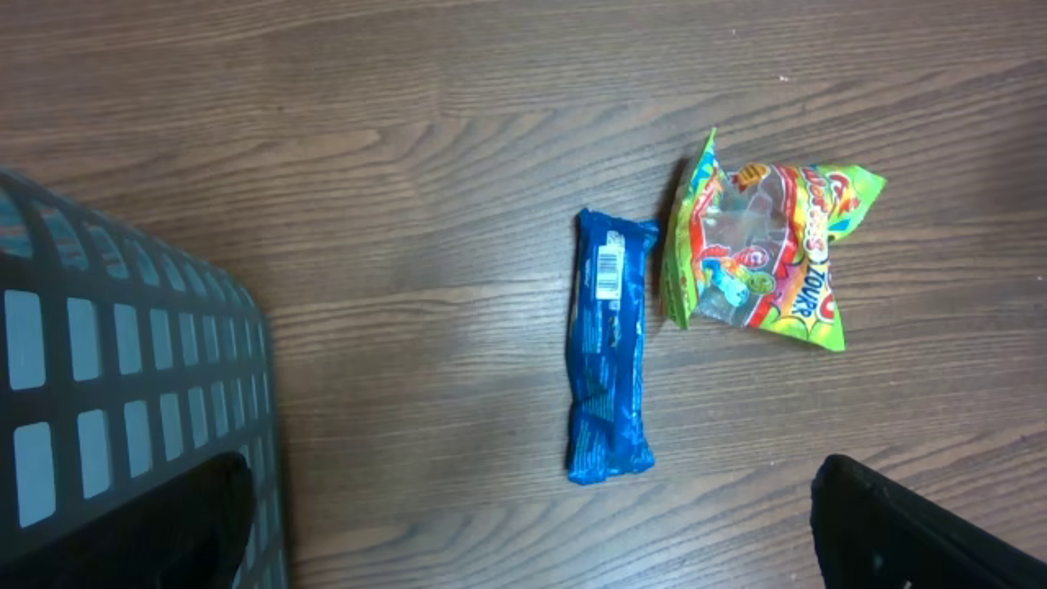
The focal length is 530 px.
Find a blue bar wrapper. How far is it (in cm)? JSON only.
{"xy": [609, 450], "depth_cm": 36.7}
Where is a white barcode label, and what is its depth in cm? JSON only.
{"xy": [609, 252], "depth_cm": 37.0}
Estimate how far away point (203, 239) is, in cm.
38.1
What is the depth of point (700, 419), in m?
0.393
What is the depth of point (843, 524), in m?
0.086
